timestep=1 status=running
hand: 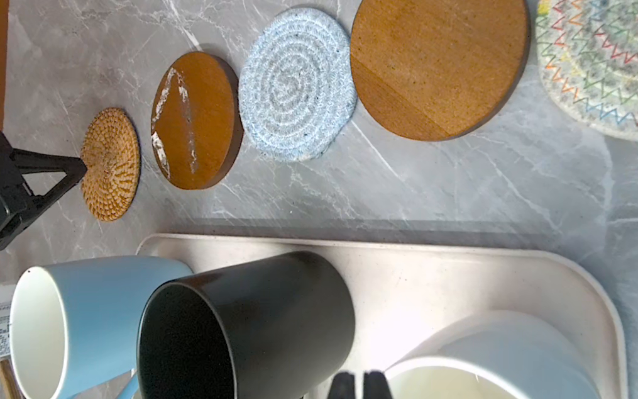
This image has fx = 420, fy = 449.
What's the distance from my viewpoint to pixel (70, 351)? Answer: About 288 mm
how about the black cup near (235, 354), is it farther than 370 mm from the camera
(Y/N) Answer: N
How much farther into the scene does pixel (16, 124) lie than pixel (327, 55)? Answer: About 329 mm
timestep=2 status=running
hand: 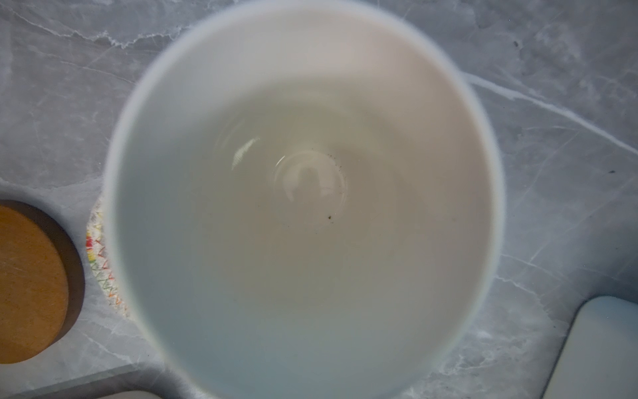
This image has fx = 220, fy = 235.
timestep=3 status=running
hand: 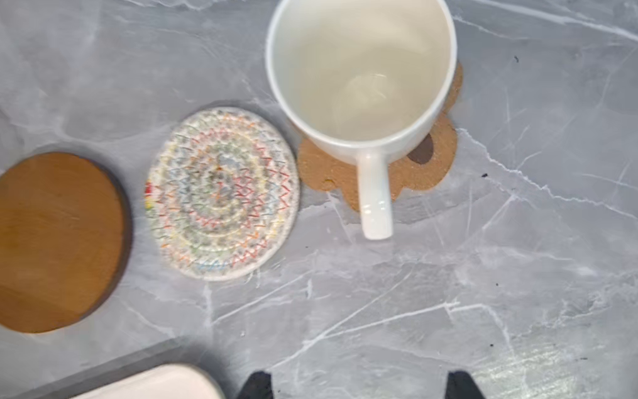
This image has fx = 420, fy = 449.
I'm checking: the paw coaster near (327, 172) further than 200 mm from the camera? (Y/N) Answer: Y
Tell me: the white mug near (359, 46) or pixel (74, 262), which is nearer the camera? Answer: The white mug near (359, 46)
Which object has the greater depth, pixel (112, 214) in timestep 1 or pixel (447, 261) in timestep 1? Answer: Pixel (112, 214) in timestep 1
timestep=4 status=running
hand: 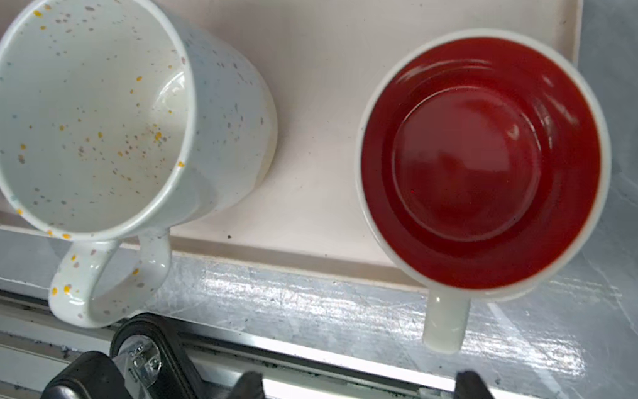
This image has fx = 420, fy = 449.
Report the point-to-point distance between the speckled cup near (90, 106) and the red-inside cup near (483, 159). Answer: About 193 mm
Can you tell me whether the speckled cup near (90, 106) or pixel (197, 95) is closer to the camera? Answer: Pixel (197, 95)
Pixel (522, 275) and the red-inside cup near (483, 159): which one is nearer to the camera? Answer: Pixel (522, 275)
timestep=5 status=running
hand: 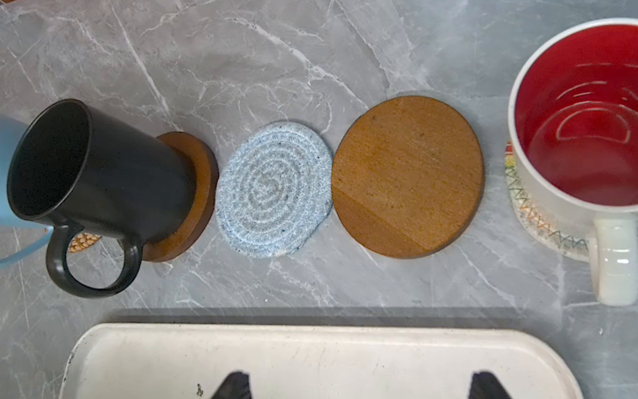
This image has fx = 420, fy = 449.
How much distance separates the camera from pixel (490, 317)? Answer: About 252 mm
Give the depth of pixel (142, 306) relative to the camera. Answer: About 384 mm
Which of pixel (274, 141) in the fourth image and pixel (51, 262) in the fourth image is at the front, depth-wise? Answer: Pixel (274, 141) in the fourth image
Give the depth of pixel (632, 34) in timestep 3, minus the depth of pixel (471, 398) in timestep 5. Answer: 159 mm
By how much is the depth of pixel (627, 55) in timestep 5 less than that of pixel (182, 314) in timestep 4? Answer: 84 mm
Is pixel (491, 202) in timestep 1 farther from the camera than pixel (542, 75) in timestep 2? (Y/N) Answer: Y
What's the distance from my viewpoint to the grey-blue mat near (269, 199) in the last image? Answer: About 340 mm
